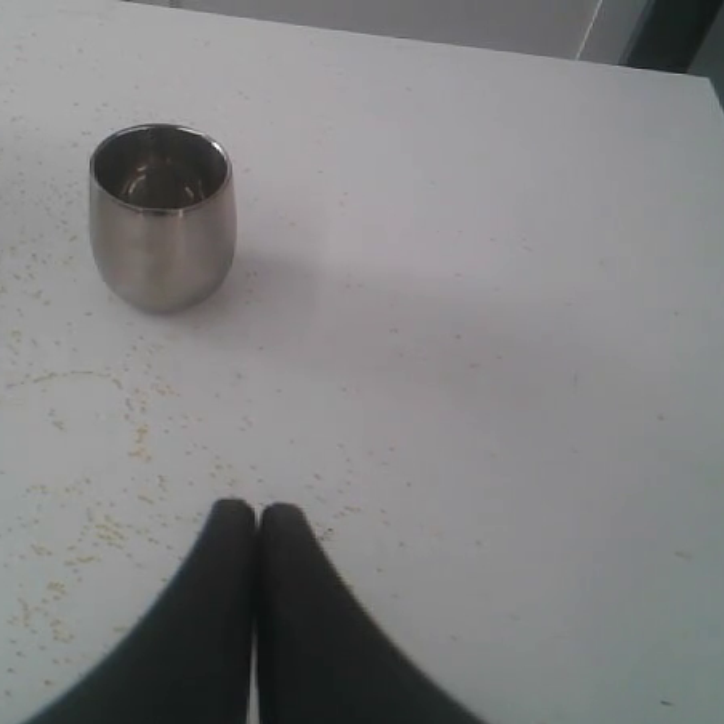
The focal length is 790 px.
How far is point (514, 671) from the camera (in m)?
0.31
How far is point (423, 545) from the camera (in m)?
0.34
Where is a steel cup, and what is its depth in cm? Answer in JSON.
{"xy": [160, 217], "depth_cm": 35.6}
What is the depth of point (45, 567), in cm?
32.3
